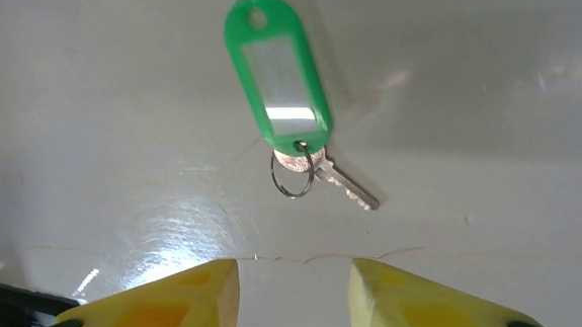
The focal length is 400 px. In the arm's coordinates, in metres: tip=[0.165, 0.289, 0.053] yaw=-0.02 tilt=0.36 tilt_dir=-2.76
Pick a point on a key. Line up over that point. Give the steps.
Key: pixel (328, 172)
Spot straight below the gripper: (338, 173)
Error right in the image: about -0.004 m
Error up in the image: about -0.001 m
Image right, in the arm's axes = (cos(yaw), sin(yaw)) = (cos(-0.02), sin(-0.02)) = (1.000, -0.020)
Image up, in the arm's axes = (-sin(yaw), cos(yaw)) = (0.020, 1.000)
Move = error right * image right + error up * image up = -0.004 * (1.000, -0.020) + (-0.001) * (0.020, 1.000) = (-0.004, -0.001) m
New position = tip + move = (0.165, 0.289) + (-0.004, -0.001) = (0.161, 0.288) m
Length of the move = sqrt((-0.004)^2 + (-0.001)^2) = 0.004 m
Lined up to begin with (within 0.02 m)? 0.004 < 0.02, so yes
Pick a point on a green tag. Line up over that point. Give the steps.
Green tag: pixel (267, 46)
Spot straight below the gripper: (338, 173)
Error right in the image: about -0.023 m
Error up in the image: about 0.040 m
Image right, in the arm's axes = (cos(yaw), sin(yaw)) = (cos(-0.02), sin(-0.02)) = (1.000, -0.020)
Image up, in the arm's axes = (-sin(yaw), cos(yaw)) = (0.020, 1.000)
Move = error right * image right + error up * image up = -0.023 * (1.000, -0.020) + 0.040 * (0.020, 1.000) = (-0.022, 0.040) m
New position = tip + move = (0.165, 0.289) + (-0.022, 0.040) = (0.143, 0.329) m
Length of the move = sqrt((-0.022)^2 + 0.040^2) = 0.046 m
Lined up to begin with (within 0.02 m)? 0.046 >= 0.02, so no
